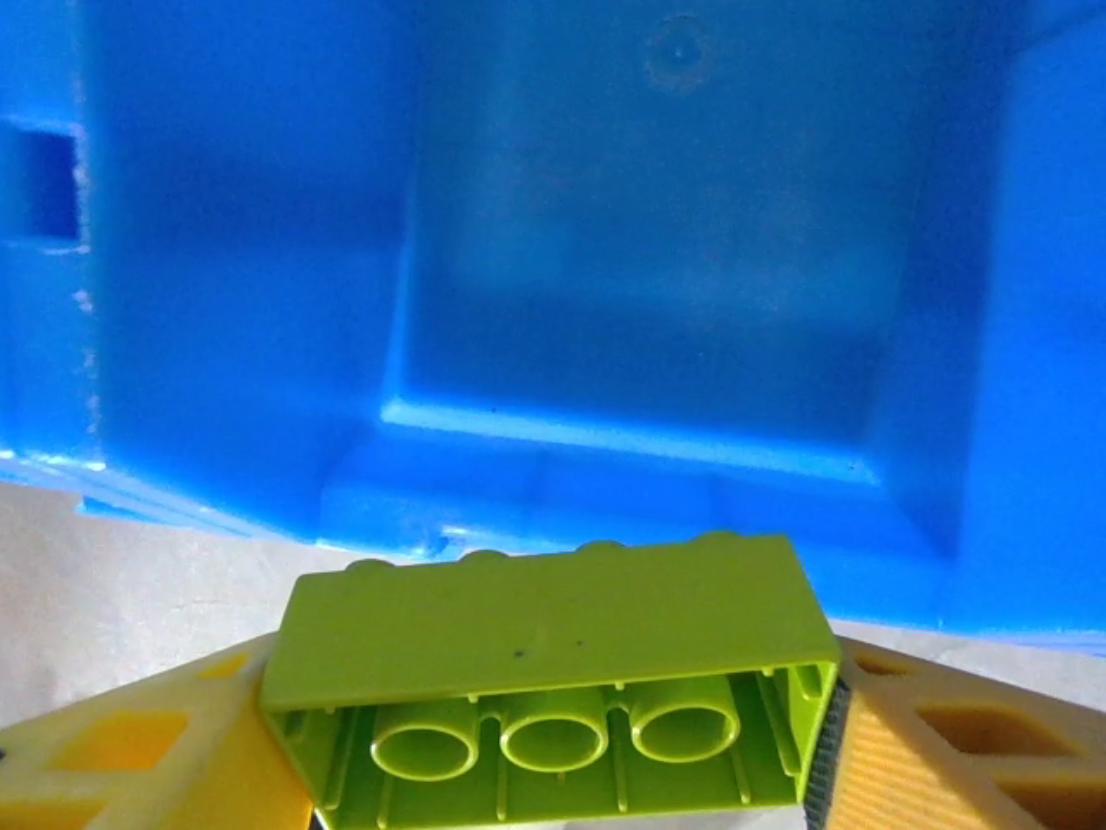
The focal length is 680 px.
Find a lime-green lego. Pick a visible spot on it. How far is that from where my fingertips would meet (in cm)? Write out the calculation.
Where the fingertips would meet: at (555, 673), depth ≈ 9.3 cm
Lime-green lego: at (609, 678), depth ≈ 7.2 cm
Ahead = object depth - fingertip depth = 7.2 - 9.3 = -2.1 cm
Right of the fingertips ≈ 0.5 cm
Down from the fingertips ≈ -0.7 cm
Distance = sqrt(ahead^2 + right^2 + down^2) = sqrt((-2.1)^2 + 0.5^2 + (-0.7)^2) = 2.3 cm
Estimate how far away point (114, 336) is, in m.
0.079
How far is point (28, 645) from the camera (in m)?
0.223
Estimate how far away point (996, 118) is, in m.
0.138
